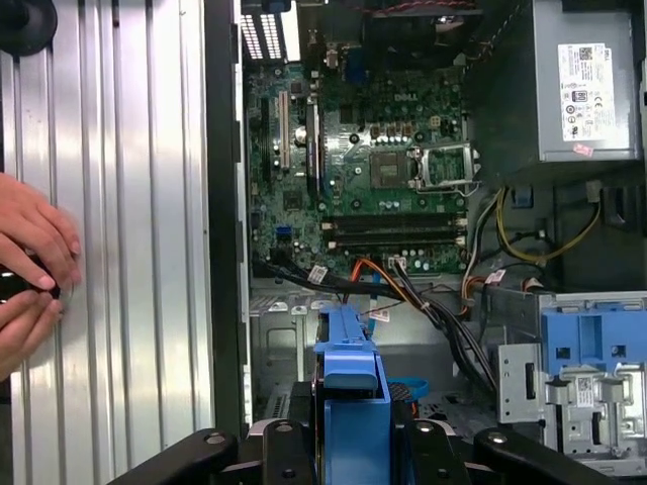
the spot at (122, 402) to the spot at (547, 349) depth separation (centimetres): 16.6
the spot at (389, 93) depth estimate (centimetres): 45.6
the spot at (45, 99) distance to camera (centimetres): 47.3
